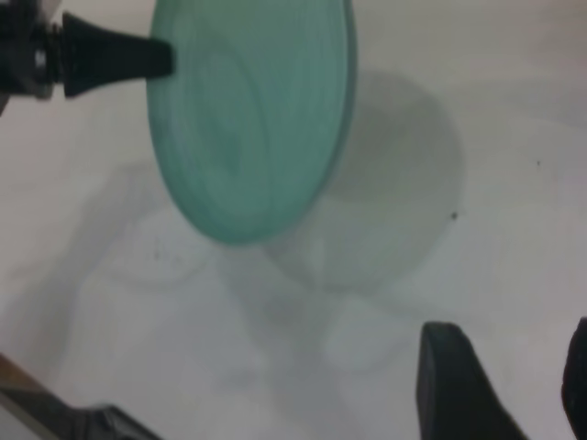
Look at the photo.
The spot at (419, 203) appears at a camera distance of 0.42 meters.
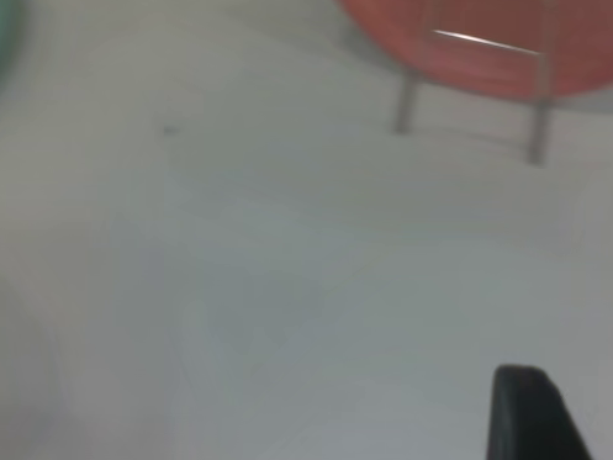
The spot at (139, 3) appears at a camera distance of 0.53 meters.
